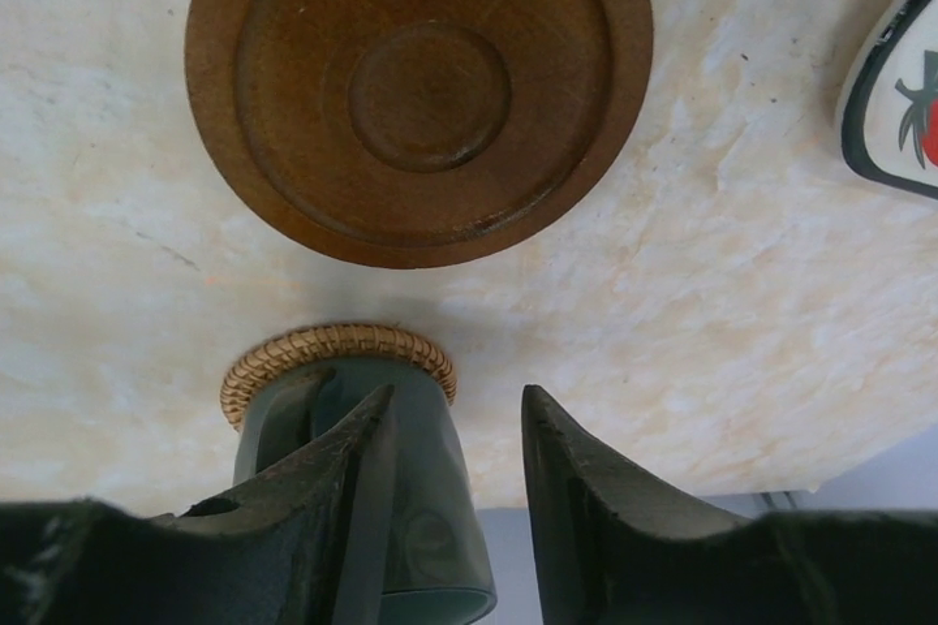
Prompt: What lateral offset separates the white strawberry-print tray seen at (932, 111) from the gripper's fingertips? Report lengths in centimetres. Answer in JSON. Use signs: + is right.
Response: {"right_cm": 15.0}

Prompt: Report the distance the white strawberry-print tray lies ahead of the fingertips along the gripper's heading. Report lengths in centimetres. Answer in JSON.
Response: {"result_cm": 8.3}

